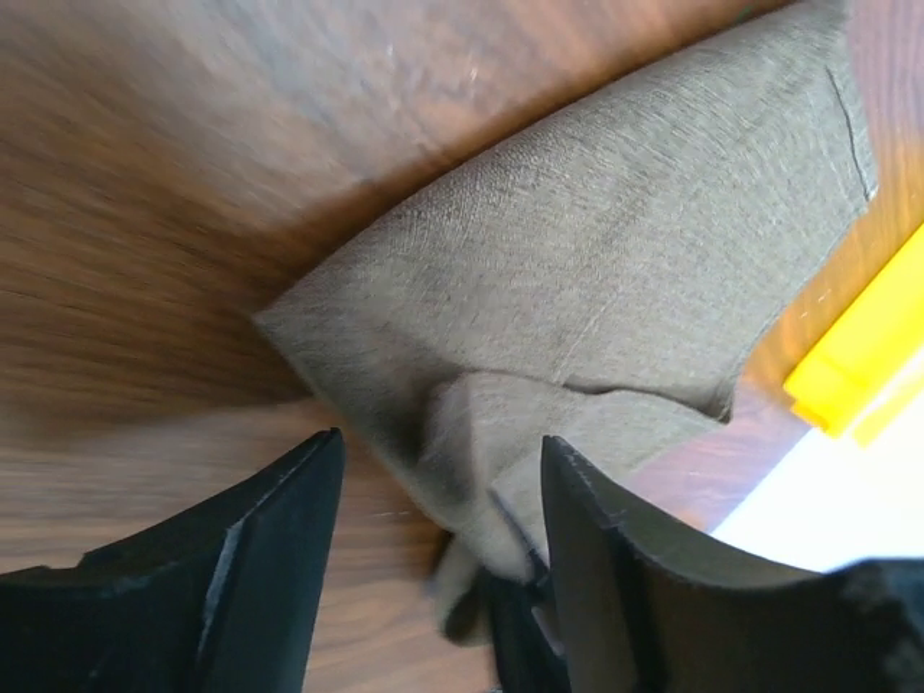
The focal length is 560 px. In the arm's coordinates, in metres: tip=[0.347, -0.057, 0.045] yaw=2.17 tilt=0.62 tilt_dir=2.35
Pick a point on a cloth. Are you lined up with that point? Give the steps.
Cloth: at (582, 285)
Where the gripper would land if it went straight down: (384, 378)
Offset right in the image ≈ 0.077 m
Offset up in the image ≈ 0.003 m
Image right, in the arm's axes = (cos(yaw), sin(yaw)) = (cos(2.17), sin(2.17)) = (-0.564, 0.826)
Image up, in the arm's axes = (-sin(yaw), cos(yaw)) = (-0.826, -0.564)
Move = offset right × image right + offset up × image up = 0.077 × (-0.564, 0.826) + 0.003 × (-0.826, -0.564) = (-0.046, 0.062) m
Goal = tip + move = (0.347, -0.057) + (-0.046, 0.062) = (0.301, 0.005) m
Length of the move = √((-0.046)² + 0.062²) = 0.077 m
Lined up (within 0.02 m)? 0.077 ≥ 0.02, so no
